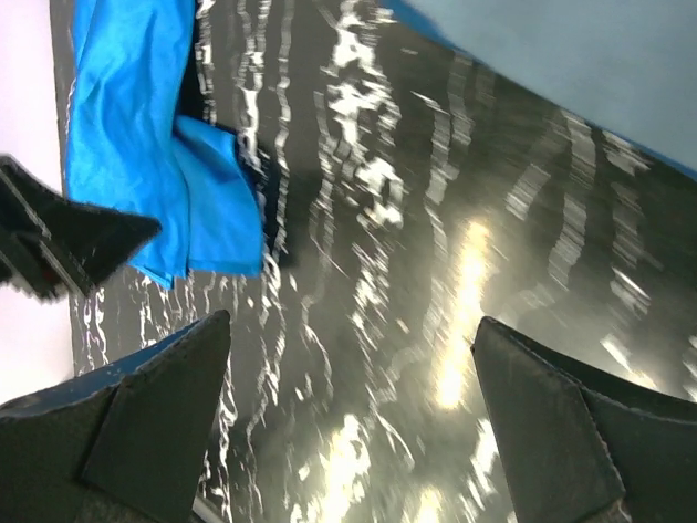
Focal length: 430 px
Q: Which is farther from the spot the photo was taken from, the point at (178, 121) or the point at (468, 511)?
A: The point at (178, 121).
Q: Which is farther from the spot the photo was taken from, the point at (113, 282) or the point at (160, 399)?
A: The point at (113, 282).
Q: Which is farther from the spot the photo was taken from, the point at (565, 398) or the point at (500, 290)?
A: The point at (500, 290).
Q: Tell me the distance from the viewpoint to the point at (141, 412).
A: 89 mm.
